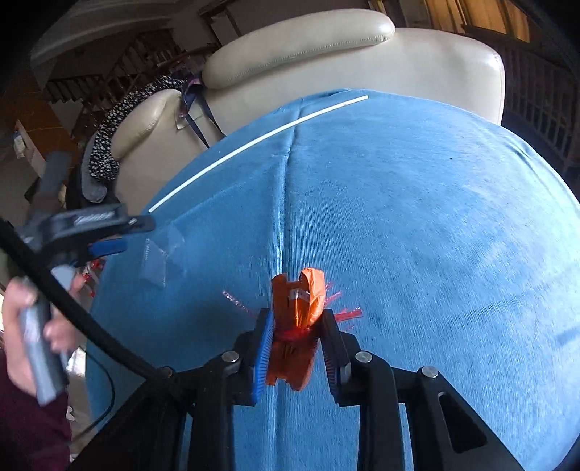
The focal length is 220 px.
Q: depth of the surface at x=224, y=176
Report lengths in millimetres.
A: It's about 364 millimetres away.
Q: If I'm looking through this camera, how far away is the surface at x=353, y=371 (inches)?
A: It's 3.0 inches away.
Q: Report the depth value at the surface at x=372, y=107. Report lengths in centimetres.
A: The depth is 36.1 centimetres.
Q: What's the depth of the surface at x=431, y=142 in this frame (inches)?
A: Looks like 9.6 inches.
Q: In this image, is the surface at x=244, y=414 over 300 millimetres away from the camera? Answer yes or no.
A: No.
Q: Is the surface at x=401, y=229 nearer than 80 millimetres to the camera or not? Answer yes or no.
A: No.
